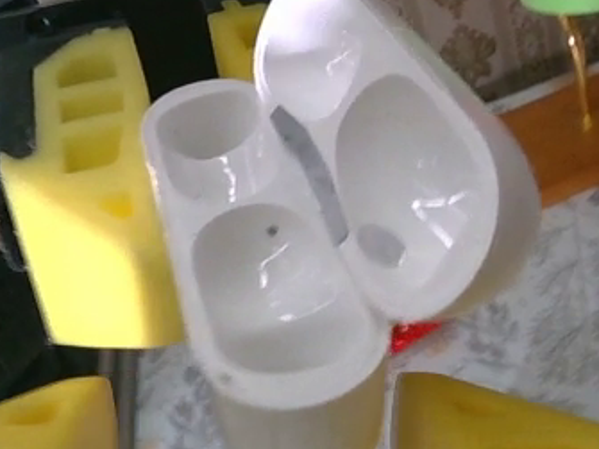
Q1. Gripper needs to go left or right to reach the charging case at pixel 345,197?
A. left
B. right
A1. B. right

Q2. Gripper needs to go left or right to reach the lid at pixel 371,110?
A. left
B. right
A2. B. right

